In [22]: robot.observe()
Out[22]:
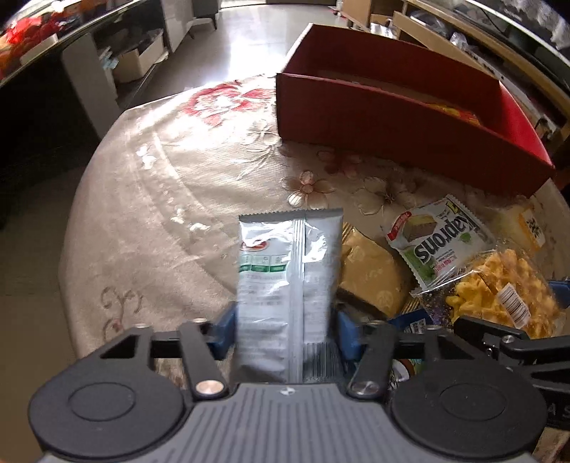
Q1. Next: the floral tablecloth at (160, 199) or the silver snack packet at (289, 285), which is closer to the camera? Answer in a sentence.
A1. It looks like the silver snack packet is nearer.

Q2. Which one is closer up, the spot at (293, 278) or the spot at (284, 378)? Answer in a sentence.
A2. The spot at (284, 378) is closest.

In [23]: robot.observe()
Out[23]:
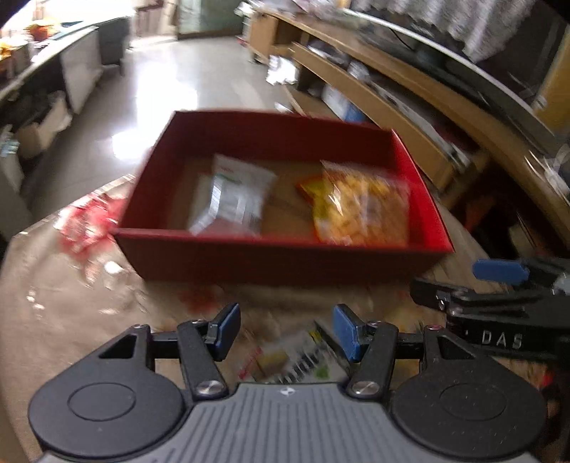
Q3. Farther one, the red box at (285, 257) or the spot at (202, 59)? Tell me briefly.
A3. Probably the spot at (202, 59).

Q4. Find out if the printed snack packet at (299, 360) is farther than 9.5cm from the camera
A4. yep

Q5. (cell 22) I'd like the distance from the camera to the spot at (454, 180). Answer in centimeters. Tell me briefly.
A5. Around 21.4cm.

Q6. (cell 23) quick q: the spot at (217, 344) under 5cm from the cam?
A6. nope

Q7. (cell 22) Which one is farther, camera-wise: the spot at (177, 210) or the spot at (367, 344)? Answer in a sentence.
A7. The spot at (177, 210) sits farther back.

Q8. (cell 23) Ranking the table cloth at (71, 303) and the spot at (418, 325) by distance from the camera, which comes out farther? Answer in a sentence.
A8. The spot at (418, 325) lies farther out.

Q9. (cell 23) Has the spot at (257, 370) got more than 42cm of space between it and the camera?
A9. nope

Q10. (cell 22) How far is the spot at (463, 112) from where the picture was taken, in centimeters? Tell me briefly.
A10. About 22.9cm.

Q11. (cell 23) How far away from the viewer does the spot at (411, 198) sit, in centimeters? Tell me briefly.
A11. Depth: 26.3cm.

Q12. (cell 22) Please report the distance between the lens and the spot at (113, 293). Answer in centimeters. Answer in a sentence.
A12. I'd estimate 16.0cm.

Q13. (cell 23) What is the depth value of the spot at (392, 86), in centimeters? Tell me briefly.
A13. 48.1cm from the camera.

